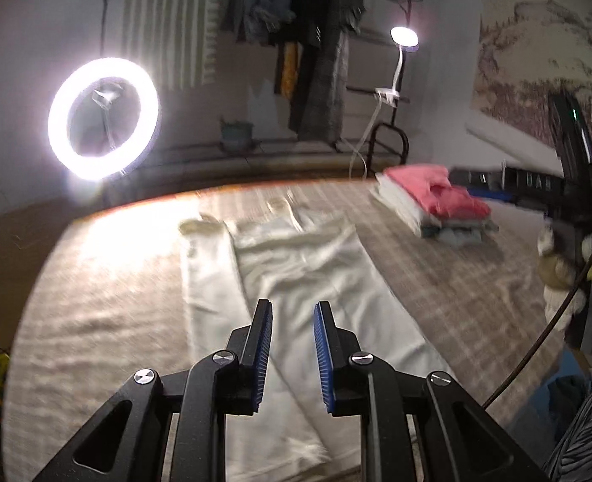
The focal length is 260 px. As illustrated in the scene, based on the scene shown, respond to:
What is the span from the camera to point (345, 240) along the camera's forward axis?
1.432 ft

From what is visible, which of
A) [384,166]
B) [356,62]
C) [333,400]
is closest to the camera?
[333,400]

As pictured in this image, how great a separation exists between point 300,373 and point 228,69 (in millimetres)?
1473

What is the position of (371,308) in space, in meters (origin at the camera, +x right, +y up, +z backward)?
(0.103, -0.090, -0.333)

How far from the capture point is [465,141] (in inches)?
45.89

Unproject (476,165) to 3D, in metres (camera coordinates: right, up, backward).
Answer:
(0.993, 0.415, -1.123)

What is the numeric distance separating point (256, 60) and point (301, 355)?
1481mm

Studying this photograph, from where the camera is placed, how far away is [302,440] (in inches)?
7.63

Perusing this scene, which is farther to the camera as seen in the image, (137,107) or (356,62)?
(356,62)

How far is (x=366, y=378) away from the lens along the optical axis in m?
0.070

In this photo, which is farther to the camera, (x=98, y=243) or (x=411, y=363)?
(x=98, y=243)

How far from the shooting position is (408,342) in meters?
0.286

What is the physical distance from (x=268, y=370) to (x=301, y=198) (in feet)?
1.311

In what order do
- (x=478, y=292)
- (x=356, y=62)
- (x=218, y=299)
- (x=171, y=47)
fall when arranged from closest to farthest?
(x=218, y=299)
(x=478, y=292)
(x=171, y=47)
(x=356, y=62)

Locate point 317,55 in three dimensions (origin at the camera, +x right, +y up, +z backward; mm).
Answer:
(84, 695, -784)

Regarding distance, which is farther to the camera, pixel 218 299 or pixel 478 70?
pixel 478 70

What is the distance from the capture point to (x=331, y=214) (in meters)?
0.529

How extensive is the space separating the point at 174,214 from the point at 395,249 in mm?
441

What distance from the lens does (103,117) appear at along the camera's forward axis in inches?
14.02

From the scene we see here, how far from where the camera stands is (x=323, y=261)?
393 millimetres

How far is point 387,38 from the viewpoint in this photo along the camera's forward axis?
853 mm

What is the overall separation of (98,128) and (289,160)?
1.256m

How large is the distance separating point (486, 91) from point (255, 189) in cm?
131.0
